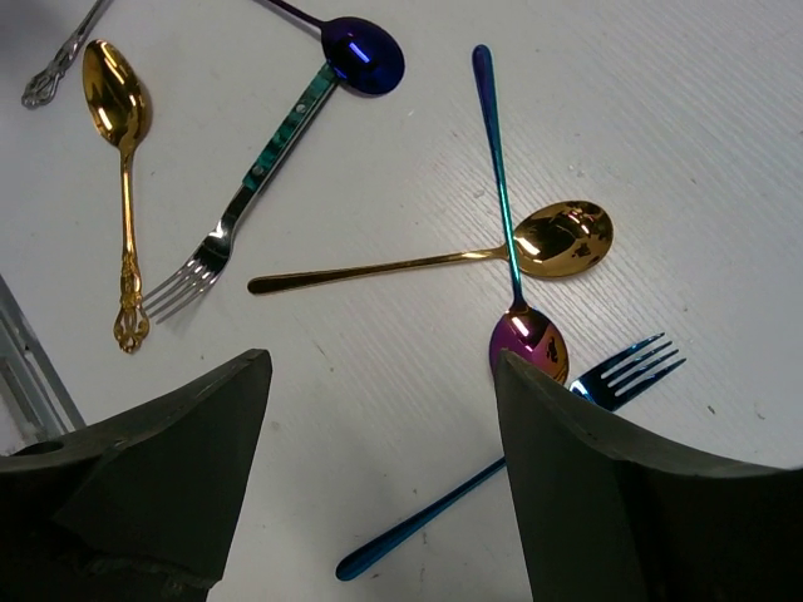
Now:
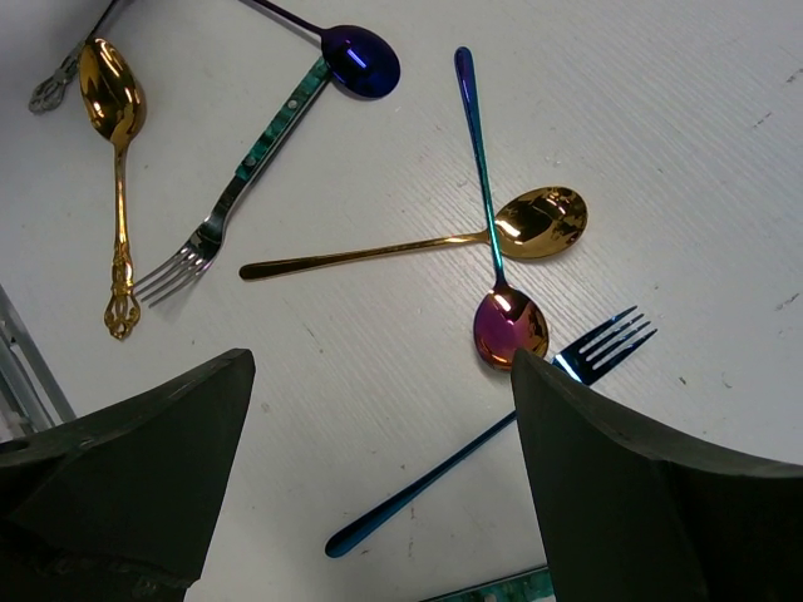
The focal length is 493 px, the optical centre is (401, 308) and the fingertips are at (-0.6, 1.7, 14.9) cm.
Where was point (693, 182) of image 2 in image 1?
[730, 194]
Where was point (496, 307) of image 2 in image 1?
[513, 332]
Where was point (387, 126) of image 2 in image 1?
[399, 131]
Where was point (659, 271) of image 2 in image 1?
[690, 292]
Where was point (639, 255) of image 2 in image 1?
[668, 274]
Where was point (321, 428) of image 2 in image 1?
[332, 448]
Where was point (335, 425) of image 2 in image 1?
[346, 446]
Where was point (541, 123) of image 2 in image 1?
[565, 129]
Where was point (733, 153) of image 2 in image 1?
[775, 162]
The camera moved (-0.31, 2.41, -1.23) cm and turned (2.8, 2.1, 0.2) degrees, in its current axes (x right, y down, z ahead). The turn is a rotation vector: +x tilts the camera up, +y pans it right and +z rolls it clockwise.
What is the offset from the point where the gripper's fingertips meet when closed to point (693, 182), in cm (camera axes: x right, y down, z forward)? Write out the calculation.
In image 1: (730, 194)
Lens distortion: small
With the camera's turn undone = (730, 194) rotated by (-2.8, -2.1, -0.2) degrees = (701, 220)
Shift in y = 220 - 182 = 38 px
Pixels from centre = 220 - 308 = -88 px
Depth = (focal length · move down - pixels from centre · move ahead) / shift = (493 · 2.41 - (-88) · (-1.23)) / 38 = (1188.13 - 108.24) / 38 = 1079.89 / 38 = 28.4 cm
Right of the camera ≈ 17.0 cm
Down from the camera ≈ -7.4 cm
Offset = (right, down, depth) - fingertips = (17.0, -7.4, 28.4) - (-0.6, 1.7, 14.9) = (17.6, -9.1, 13.5) cm
Would the fingertips close on that exact spot? no
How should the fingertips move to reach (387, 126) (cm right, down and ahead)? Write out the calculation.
In image 1: (399, 131)
Lens distortion: small
With the camera's turn undone = (399, 131) rotated by (-2.8, -2.1, -0.2) degrees = (381, 158)
Shift in y = 158 - 126 = 32 px
Pixels from centre = 158 - 308 = -150 px
Depth = (focal length · move down - pixels from centre · move ahead) / shift = (493 · 2.41 - (-150) · (-1.23)) / 32 = (1188.13 - 184.5) / 32 = 1003.63 / 32 = 31.4 cm
Right of the camera ≈ -1.0 cm
Down from the camera ≈ -11.7 cm
Offset = (right, down, depth) - fingertips = (-1.0, -11.7, 31.4) - (-0.6, 1.7, 14.9) = (-0.4, -13.4, 16.5) cm
Would the fingertips close on that exact spot? no
